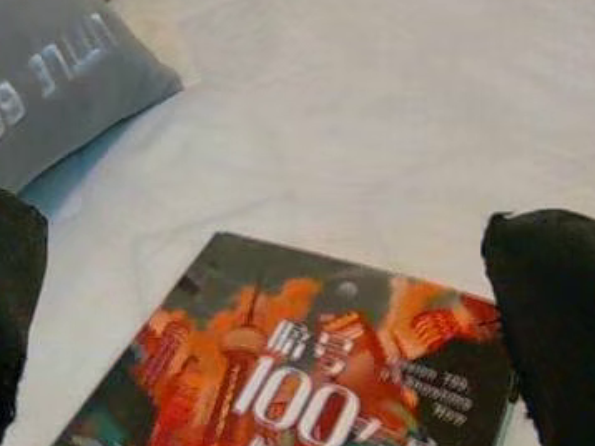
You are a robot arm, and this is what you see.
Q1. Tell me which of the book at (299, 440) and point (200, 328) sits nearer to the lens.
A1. The book at (299, 440)

